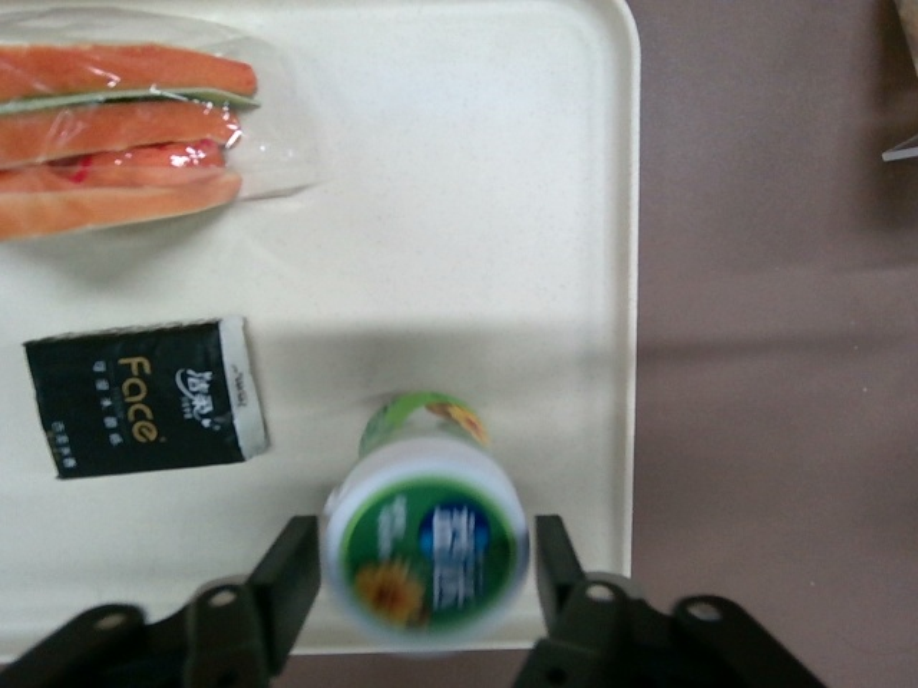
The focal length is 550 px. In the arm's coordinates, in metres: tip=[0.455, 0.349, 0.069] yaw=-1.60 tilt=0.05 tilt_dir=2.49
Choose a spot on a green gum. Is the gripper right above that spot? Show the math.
Green gum: pixel (426, 551)
Spot straight below the gripper: (430, 534)
Offset right in the picture ≈ 0.001 m
Offset up in the picture ≈ 0.004 m
Picture right, in the arm's axes = (cos(yaw), sin(yaw)) = (cos(-1.60), sin(-1.60)) = (-0.029, -1.000)
Picture up, in the arm's axes = (-sin(yaw), cos(yaw)) = (1.000, -0.029)
Move = offset right * picture right + offset up * picture up = 0.001 * (-0.029, -1.000) + 0.004 * (1.000, -0.029) = (0.004, -0.001) m
Target = tip + move = (0.455, 0.349) + (0.004, -0.001) = (0.459, 0.348) m
Distance to move = sqrt(0.004^2 + (-0.001)^2) = 0.004 m
Lined up (within 0.02 m)? 0.004 < 0.02, so yes
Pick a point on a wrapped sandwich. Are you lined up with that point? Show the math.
Wrapped sandwich: pixel (131, 136)
Spot straight below the gripper: (430, 534)
Offset right in the picture ≈ -0.087 m
Offset up in the picture ≈ 0.113 m
Picture right, in the arm's axes = (cos(yaw), sin(yaw)) = (cos(-1.60), sin(-1.60)) = (-0.029, -1.000)
Picture up, in the arm's axes = (-sin(yaw), cos(yaw)) = (1.000, -0.029)
Move = offset right * picture right + offset up * picture up = -0.087 * (-0.029, -1.000) + 0.113 * (1.000, -0.029) = (0.116, 0.084) m
Target = tip + move = (0.455, 0.349) + (0.116, 0.084) = (0.571, 0.433) m
Distance to move = sqrt(0.116^2 + 0.084^2) = 0.143 m
Lined up (within 0.02 m)? 0.143 >= 0.02, so no
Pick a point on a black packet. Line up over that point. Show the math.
Black packet: pixel (145, 394)
Spot straight below the gripper: (430, 534)
Offset right in the picture ≈ -0.105 m
Offset up in the picture ≈ 0.030 m
Picture right, in the arm's axes = (cos(yaw), sin(yaw)) = (cos(-1.60), sin(-1.60)) = (-0.029, -1.000)
Picture up, in the arm's axes = (-sin(yaw), cos(yaw)) = (1.000, -0.029)
Move = offset right * picture right + offset up * picture up = -0.105 * (-0.029, -1.000) + 0.030 * (1.000, -0.029) = (0.033, 0.104) m
Target = tip + move = (0.455, 0.349) + (0.033, 0.104) = (0.488, 0.453) m
Distance to move = sqrt(0.033^2 + 0.104^2) = 0.109 m
Already lined up (within 0.02 m)? 0.109 >= 0.02, so no
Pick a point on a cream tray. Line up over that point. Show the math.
Cream tray: pixel (474, 172)
Spot straight below the gripper: (430, 534)
Offset right in the picture ≈ 0.013 m
Offset up in the picture ≈ 0.107 m
Picture right, in the arm's axes = (cos(yaw), sin(yaw)) = (cos(-1.60), sin(-1.60)) = (-0.029, -1.000)
Picture up, in the arm's axes = (-sin(yaw), cos(yaw)) = (1.000, -0.029)
Move = offset right * picture right + offset up * picture up = 0.013 * (-0.029, -1.000) + 0.107 * (1.000, -0.029) = (0.107, -0.016) m
Target = tip + move = (0.455, 0.349) + (0.107, -0.016) = (0.562, 0.333) m
Distance to move = sqrt(0.107^2 + (-0.016)^2) = 0.108 m
Already lined up (within 0.02 m)? 0.108 >= 0.02, so no
